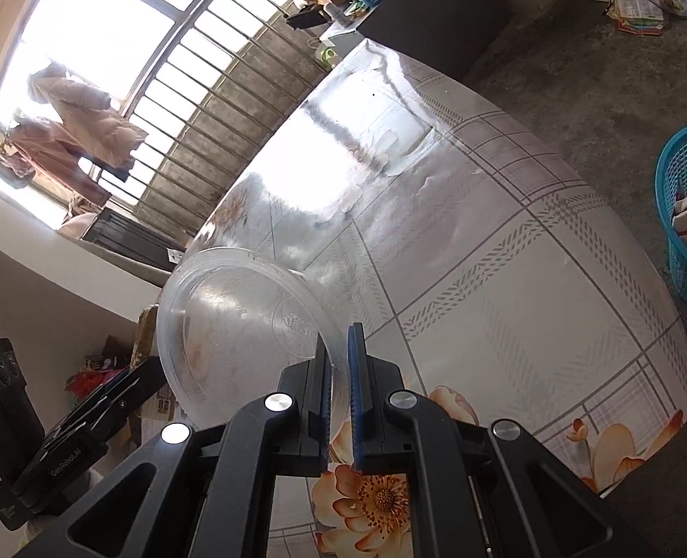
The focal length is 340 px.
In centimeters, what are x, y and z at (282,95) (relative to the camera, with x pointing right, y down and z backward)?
(-43.4, -129.9, -210.2)

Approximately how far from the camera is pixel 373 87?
1.111 ft

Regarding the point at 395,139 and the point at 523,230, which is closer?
the point at 523,230

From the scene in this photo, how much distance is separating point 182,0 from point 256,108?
1052 millimetres

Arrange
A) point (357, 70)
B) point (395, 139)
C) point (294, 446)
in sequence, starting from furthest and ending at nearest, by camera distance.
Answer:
point (357, 70), point (395, 139), point (294, 446)

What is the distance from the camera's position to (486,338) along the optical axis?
0.146 meters

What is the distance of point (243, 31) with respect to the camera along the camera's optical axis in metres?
1.702

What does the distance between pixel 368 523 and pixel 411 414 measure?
120 millimetres

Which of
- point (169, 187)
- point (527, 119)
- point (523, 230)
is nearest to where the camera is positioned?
point (523, 230)

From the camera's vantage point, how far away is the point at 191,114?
1.988 metres

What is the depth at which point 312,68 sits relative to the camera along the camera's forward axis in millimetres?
2015

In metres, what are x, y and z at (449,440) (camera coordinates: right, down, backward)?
(0.022, 0.034, -0.062)

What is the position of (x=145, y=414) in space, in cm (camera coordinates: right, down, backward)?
(-12.3, 8.8, -17.1)

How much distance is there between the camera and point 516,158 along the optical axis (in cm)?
17.6

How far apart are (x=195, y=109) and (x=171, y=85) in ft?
0.856

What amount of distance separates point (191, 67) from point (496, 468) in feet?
8.136

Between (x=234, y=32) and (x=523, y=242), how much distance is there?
7.765 ft

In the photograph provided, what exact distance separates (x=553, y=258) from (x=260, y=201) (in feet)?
1.214

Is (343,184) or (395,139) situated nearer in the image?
(395,139)

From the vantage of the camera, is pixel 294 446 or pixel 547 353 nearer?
pixel 294 446

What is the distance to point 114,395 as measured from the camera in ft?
0.509

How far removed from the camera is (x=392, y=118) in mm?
280

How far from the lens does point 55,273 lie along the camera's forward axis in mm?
1024
